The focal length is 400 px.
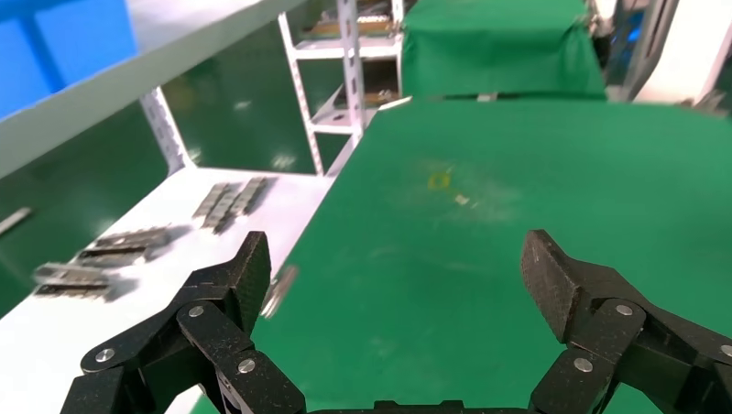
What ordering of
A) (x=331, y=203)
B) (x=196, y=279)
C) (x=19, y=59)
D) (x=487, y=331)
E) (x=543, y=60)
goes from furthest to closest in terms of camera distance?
1. (x=543, y=60)
2. (x=331, y=203)
3. (x=487, y=331)
4. (x=19, y=59)
5. (x=196, y=279)

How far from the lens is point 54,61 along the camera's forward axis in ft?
0.78

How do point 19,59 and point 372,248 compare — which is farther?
point 372,248

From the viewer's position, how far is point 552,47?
1.34m

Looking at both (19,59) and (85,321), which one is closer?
(19,59)

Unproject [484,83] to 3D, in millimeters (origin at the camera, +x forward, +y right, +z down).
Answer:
(1478, 435, -454)

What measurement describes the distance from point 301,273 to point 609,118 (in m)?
0.61

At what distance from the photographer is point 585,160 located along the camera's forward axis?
617mm

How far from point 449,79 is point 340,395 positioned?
137.0 cm

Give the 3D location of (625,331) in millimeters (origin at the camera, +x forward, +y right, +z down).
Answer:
(94, 62, 30)

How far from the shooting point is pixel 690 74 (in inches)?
66.20

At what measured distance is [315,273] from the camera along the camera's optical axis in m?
0.47

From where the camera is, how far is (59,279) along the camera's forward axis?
0.63 m

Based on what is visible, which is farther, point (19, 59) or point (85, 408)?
point (19, 59)

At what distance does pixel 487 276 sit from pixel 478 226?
8.5cm

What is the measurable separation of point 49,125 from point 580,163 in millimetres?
641

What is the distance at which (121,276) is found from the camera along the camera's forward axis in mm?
657

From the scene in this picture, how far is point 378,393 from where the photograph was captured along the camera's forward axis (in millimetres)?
351

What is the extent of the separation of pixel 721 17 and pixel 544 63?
80.9cm

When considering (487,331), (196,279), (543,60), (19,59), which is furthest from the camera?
(543,60)

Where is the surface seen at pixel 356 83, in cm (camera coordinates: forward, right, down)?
(74.6, -1.7, -22.9)

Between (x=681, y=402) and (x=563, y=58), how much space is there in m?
1.49

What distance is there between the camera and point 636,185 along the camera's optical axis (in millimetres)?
559
